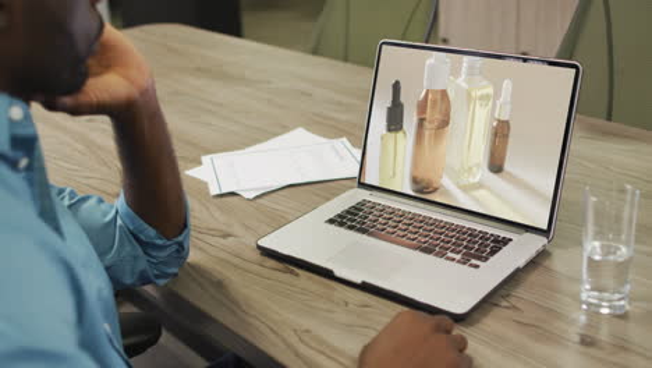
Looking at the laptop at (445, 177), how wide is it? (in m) 0.40 meters
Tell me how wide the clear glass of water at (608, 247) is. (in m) 0.06 meters
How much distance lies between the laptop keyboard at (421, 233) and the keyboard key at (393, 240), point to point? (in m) 0.04 meters
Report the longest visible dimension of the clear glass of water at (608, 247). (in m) 0.15 meters
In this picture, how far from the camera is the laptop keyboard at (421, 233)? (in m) 1.42 meters
